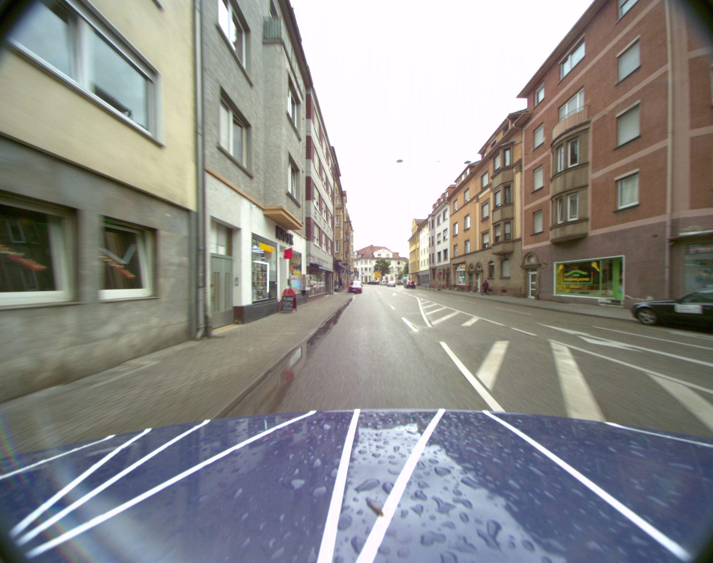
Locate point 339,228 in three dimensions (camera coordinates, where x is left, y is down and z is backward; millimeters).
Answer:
(2288, -6974, -31462)

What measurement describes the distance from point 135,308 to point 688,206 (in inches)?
732

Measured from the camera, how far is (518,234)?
21289 millimetres

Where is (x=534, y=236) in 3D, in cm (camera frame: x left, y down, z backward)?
(-1348, -365, -1914)

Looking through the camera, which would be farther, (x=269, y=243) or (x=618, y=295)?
(x=618, y=295)

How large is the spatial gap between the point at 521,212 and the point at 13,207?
25.5 m

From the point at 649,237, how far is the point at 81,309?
19.1 meters

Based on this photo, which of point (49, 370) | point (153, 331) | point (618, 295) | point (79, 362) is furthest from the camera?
point (618, 295)

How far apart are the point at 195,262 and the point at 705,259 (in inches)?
708

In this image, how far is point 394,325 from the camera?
9.69 metres

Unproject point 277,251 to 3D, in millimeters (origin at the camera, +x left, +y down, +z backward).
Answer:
(3673, -1514, -11414)

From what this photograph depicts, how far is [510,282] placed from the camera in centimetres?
2262

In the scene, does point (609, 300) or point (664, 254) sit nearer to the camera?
point (664, 254)

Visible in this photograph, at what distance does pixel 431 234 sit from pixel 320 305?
3746 cm

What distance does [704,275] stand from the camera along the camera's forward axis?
32.2 feet

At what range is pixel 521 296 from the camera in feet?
68.7

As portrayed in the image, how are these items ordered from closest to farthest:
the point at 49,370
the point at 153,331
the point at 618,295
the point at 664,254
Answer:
the point at 49,370 → the point at 153,331 → the point at 664,254 → the point at 618,295

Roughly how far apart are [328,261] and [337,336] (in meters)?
16.8

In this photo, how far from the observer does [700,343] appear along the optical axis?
6.90m

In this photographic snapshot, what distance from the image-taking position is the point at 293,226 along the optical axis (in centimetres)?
1152

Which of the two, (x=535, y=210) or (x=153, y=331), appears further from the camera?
(x=535, y=210)

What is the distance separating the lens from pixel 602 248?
536 inches

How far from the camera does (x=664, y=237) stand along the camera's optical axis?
10776 millimetres
